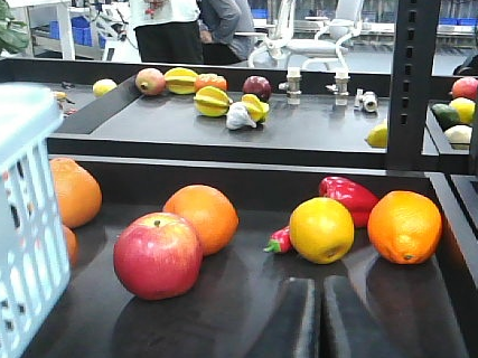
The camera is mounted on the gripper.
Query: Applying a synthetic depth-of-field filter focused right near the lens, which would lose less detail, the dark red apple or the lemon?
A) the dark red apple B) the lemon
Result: B
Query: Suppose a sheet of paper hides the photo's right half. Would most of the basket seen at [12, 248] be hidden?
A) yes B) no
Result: B
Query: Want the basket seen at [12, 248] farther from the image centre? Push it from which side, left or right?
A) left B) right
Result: B
